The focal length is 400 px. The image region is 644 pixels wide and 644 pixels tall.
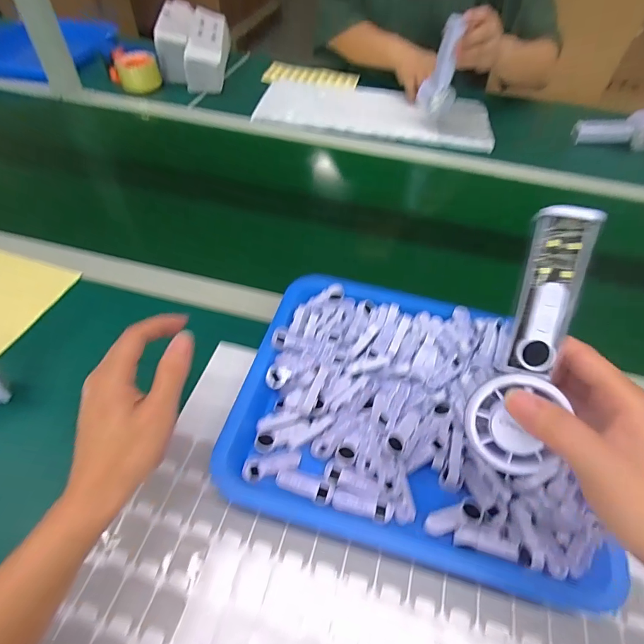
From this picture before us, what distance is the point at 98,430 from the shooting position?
0.26m

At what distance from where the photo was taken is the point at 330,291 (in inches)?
17.86

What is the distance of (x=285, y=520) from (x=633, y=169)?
0.95 meters

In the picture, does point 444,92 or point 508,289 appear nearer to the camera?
point 444,92

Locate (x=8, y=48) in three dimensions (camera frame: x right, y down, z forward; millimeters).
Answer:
(-928, -809, 1177)

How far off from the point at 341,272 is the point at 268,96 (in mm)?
495

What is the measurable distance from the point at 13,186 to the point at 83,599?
38.66 inches

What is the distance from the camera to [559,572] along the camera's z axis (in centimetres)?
31.4

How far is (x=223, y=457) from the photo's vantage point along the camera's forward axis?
1.104ft

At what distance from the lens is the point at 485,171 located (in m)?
0.71

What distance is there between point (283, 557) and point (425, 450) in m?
0.15

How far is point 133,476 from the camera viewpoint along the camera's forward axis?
266 mm

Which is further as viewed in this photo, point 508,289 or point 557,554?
point 508,289

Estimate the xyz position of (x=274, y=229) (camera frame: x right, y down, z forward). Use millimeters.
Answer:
(-121, -236, 1010)

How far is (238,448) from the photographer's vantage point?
351 mm

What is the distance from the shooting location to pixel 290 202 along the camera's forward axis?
1.03 m

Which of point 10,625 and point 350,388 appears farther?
point 350,388

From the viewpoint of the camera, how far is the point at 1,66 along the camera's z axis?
108.6 centimetres

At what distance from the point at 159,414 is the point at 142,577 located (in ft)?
0.45

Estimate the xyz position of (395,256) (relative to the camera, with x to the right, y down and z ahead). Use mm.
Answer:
(222, -198, 1208)

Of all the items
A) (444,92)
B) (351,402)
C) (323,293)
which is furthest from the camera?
(444,92)

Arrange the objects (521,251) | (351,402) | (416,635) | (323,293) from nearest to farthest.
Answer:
1. (416,635)
2. (351,402)
3. (323,293)
4. (521,251)

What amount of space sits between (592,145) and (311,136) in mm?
575
